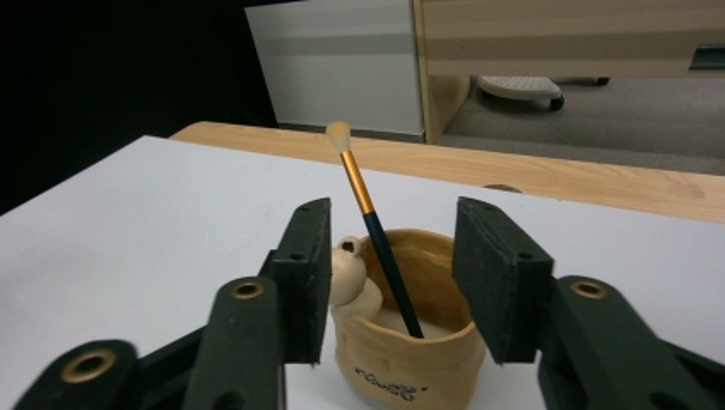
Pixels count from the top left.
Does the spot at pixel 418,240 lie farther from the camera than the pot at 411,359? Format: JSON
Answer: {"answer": true}
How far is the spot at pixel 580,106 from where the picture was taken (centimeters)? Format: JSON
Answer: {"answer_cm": 167}
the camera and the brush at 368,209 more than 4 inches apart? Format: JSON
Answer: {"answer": true}
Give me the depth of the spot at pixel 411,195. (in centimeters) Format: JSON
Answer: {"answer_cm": 35}
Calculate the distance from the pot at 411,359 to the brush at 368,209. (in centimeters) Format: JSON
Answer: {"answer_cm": 8}
